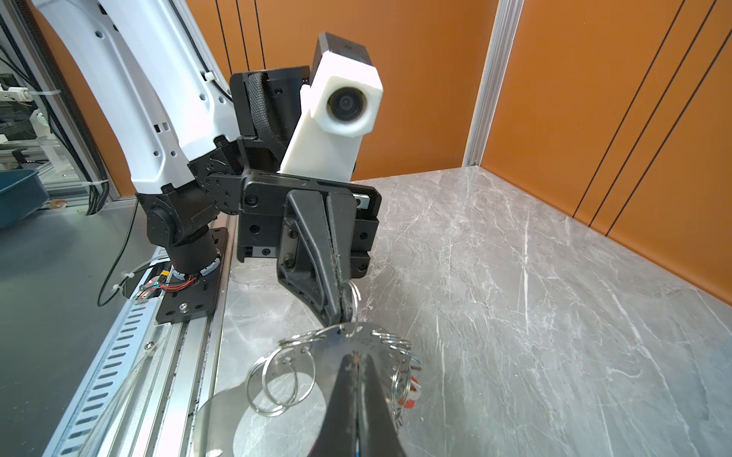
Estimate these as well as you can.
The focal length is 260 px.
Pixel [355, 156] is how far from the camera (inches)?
Roughly 7.0 in from the viewpoint.

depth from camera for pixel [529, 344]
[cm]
I'd estimate 32.2 cm.

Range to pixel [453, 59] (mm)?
It's roughly 707 mm from the lens.

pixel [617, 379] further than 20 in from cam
No

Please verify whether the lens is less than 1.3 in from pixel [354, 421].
No

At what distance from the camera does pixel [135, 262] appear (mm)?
Close to 433 mm.

